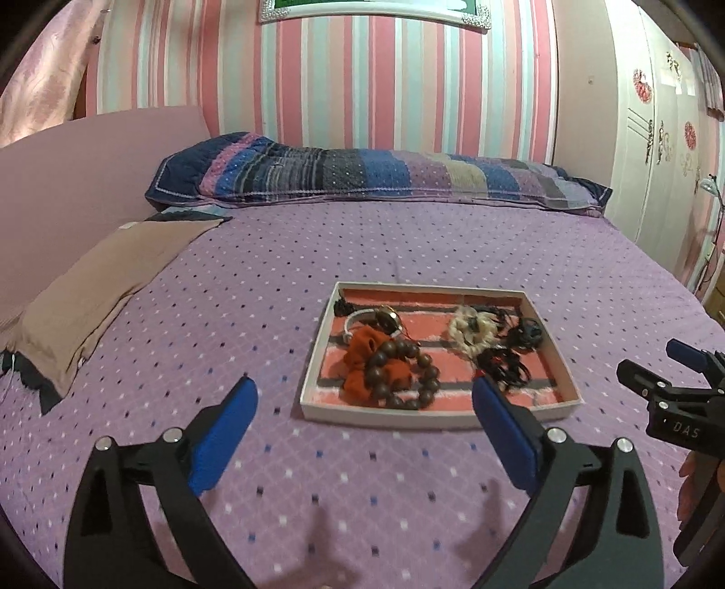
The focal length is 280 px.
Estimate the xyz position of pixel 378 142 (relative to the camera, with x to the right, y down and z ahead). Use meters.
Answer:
(0.091, -0.910, 1.459)

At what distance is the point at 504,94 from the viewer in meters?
1.231

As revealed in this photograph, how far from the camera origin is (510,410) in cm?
8.3

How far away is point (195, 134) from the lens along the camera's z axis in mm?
1194

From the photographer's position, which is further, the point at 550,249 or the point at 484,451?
the point at 550,249

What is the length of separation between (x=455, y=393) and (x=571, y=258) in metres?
0.623

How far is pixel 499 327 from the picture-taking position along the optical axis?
0.403m

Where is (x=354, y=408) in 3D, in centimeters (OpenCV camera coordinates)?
(-0.8, 11.2, 26.5)

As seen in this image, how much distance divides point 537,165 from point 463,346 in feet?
5.157

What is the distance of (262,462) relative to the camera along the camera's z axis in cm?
23.5

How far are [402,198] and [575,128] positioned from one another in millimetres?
1365

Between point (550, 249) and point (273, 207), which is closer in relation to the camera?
point (550, 249)

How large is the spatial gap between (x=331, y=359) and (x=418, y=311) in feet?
0.558

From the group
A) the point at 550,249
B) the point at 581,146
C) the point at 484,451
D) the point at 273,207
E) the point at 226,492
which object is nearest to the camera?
the point at 226,492

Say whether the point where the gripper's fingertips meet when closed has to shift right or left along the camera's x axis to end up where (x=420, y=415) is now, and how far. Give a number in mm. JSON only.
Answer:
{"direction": "right", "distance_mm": 58}

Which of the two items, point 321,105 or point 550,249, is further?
point 321,105

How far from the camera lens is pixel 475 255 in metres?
0.620

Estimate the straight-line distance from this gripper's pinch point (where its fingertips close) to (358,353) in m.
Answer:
0.186

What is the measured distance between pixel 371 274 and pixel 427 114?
1356mm

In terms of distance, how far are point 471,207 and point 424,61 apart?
1045mm

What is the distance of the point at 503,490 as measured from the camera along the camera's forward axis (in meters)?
0.202

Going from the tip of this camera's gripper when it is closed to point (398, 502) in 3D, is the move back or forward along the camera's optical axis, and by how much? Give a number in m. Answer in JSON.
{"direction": "forward", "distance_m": 0.075}

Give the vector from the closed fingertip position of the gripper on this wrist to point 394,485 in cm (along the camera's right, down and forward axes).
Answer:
(3.0, 14.4, 9.1)

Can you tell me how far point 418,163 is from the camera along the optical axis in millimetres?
1011

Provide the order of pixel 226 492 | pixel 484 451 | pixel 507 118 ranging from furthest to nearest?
pixel 507 118
pixel 484 451
pixel 226 492

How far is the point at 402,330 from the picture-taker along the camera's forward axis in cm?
37.4

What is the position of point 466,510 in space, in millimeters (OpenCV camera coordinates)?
(97, 200, 192)
